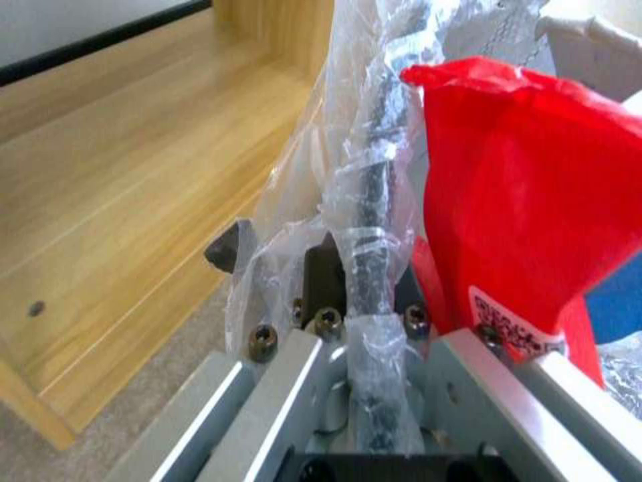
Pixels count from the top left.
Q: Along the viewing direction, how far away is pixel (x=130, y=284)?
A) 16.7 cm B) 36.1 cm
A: B)
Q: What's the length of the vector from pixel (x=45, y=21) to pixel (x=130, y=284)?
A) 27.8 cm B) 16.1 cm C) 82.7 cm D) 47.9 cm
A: D)
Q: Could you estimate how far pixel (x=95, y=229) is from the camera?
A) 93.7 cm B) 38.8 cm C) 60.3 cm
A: B)
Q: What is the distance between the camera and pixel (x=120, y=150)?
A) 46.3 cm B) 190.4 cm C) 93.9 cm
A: A)
